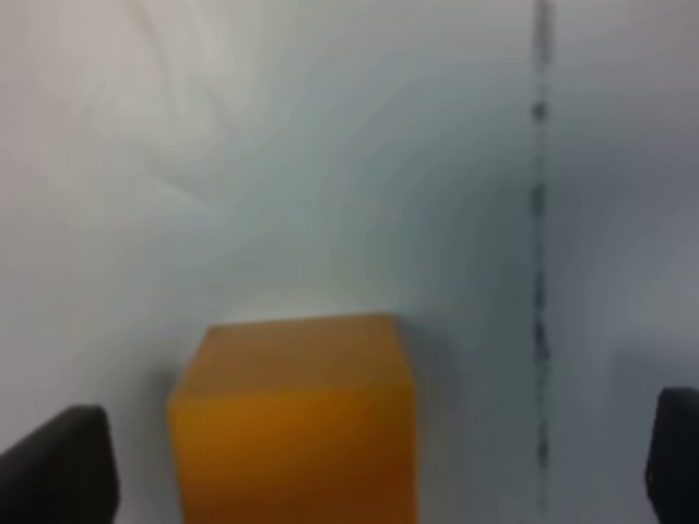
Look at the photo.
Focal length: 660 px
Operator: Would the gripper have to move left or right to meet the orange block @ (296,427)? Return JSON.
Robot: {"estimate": "left"}
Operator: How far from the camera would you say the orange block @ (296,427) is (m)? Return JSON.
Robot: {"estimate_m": 0.123}
